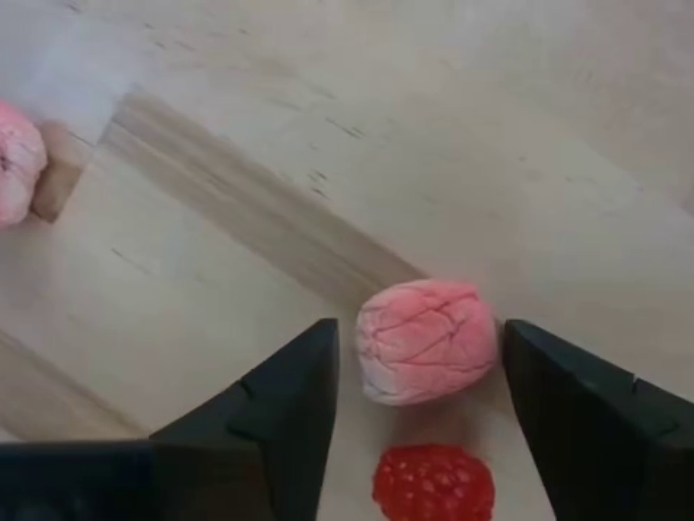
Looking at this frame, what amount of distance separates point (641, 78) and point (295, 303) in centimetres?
9.5

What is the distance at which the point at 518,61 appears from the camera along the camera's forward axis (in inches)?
4.10

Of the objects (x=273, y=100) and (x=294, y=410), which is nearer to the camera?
(x=294, y=410)

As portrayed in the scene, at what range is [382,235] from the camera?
0.11 metres

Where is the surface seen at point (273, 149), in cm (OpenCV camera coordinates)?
(-1.7, -2.7, 11.7)

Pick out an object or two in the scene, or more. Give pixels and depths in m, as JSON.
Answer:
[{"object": "red raspberry", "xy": [431, 482], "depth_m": 0.103}, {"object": "small pink berry", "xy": [424, 340], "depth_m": 0.101}]

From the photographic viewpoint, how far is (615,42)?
99 millimetres

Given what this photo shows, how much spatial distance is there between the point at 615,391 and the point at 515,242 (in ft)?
0.15

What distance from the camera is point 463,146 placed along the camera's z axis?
108 mm

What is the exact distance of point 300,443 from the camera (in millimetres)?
73

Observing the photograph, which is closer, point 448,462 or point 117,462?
point 117,462

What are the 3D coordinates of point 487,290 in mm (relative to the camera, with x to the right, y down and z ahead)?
(33, 7, 108)

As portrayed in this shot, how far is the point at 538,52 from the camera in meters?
0.10

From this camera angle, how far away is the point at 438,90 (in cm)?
10.8

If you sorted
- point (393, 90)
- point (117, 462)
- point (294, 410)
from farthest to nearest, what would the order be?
point (393, 90) > point (294, 410) > point (117, 462)

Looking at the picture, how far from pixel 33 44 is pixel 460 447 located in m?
0.15

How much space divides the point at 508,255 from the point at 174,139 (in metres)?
0.09

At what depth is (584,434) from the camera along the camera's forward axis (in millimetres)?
72
